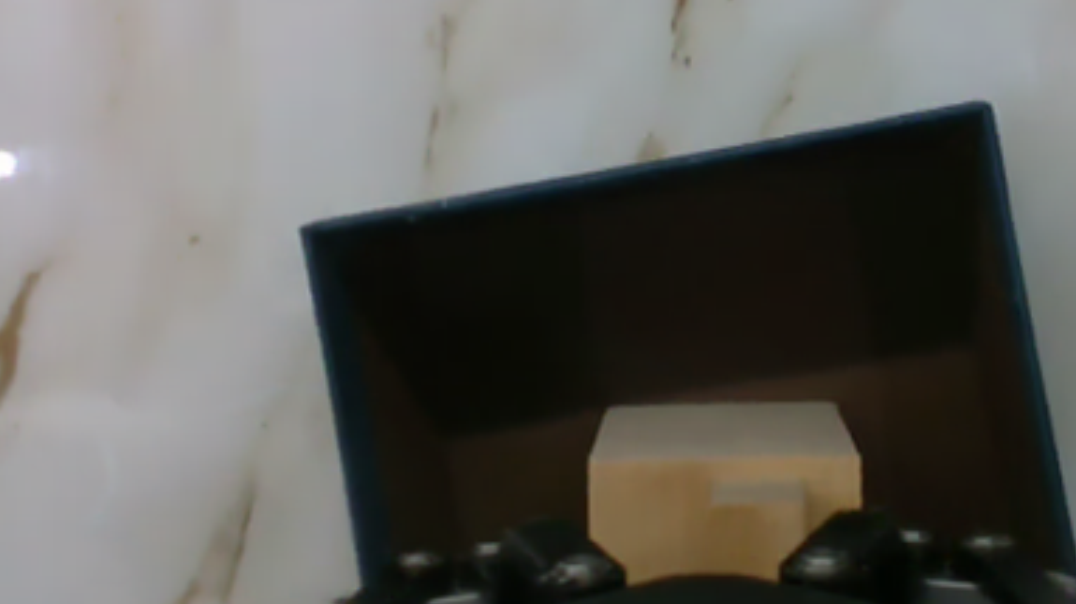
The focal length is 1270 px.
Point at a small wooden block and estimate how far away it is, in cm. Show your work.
Position in the image: (720, 478)
Opposite edges: (590, 496), (857, 485)
Size in the image = sqrt((857 - 590)^2 + (496 - 485)^2) = 267 px
Physical size: about 5.7 cm
Distance = focal length * physical size / size in the image = 1270 * 5.7 / 267 = 27.1 cm
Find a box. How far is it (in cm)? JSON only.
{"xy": [788, 268], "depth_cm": 32.9}
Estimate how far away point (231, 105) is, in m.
0.33
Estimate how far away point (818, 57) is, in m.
0.33
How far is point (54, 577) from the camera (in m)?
0.34
